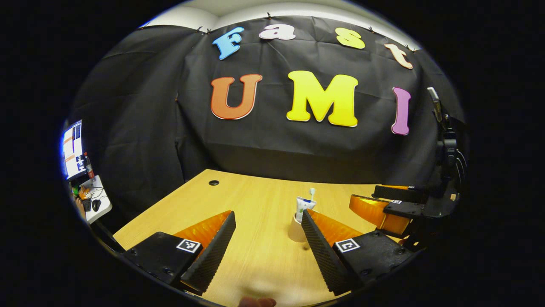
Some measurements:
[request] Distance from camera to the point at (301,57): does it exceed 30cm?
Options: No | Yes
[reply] Yes
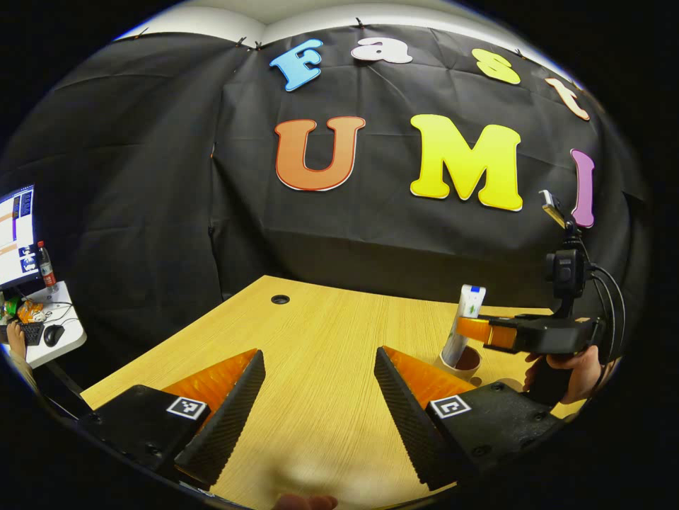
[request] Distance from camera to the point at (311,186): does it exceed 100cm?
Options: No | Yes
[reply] No
